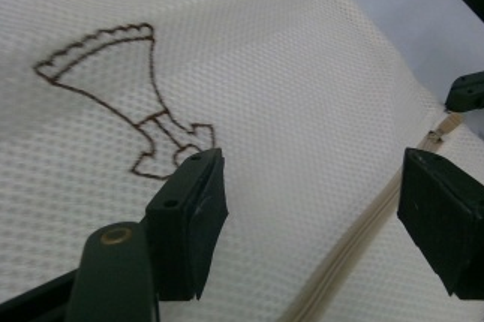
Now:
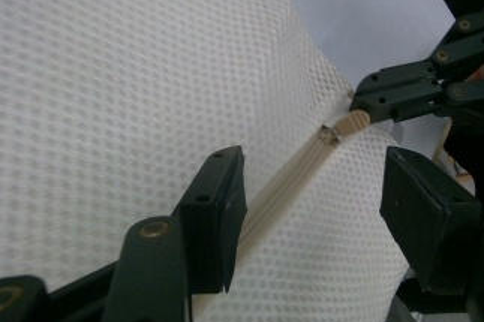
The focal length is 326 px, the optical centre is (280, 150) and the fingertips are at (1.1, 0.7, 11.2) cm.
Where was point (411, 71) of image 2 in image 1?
out of view
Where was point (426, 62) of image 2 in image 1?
out of view
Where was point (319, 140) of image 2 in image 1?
[429, 140]
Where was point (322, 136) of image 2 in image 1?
[430, 137]
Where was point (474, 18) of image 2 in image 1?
out of view
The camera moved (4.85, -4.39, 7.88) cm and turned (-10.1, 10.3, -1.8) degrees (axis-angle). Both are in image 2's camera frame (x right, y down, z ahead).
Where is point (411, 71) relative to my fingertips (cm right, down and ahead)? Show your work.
Same point in image 1: out of view, so can't triangulate
Depth: about 16.6 cm
Right of the camera = (x - centre x) * depth / focal length = (411 - 280) * 16.6 / 326 = 6.7 cm
Down from the camera = (y - centre y) * depth / focal length = (71 - 150) * 16.6 / 326 = -4.0 cm
Offset = (right, down, depth) - fingertips = (6.7, -4.0, 16.6) - (1.1, 0.7, 11.2) = (5.6, -4.7, 5.4) cm
Is that point where the fingertips would close? no
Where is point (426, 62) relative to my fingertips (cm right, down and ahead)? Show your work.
Same point in image 1: out of view, so can't triangulate
Depth: about 16.8 cm
Right of the camera = (x - centre x) * depth / focal length = (426 - 280) * 16.8 / 326 = 7.5 cm
Down from the camera = (y - centre y) * depth / focal length = (62 - 150) * 16.8 / 326 = -4.5 cm
Offset = (right, down, depth) - fingertips = (7.5, -4.5, 16.8) - (1.1, 0.7, 11.2) = (6.4, -5.2, 5.6) cm
Is that point where the fingertips would close? no
